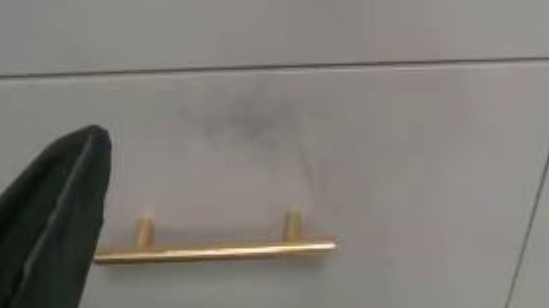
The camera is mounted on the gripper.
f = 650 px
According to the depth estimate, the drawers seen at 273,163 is 37.8 cm from the camera.
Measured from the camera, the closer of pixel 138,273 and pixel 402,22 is pixel 402,22.
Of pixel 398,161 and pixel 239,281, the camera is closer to pixel 398,161.
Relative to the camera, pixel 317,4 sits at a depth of 30.8 cm.
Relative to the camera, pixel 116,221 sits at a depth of 41.4 cm.
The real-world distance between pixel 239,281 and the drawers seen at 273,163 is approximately 11.6 cm.
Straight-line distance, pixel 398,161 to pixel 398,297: 14.0 cm.
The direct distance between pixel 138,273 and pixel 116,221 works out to 5.2 cm.
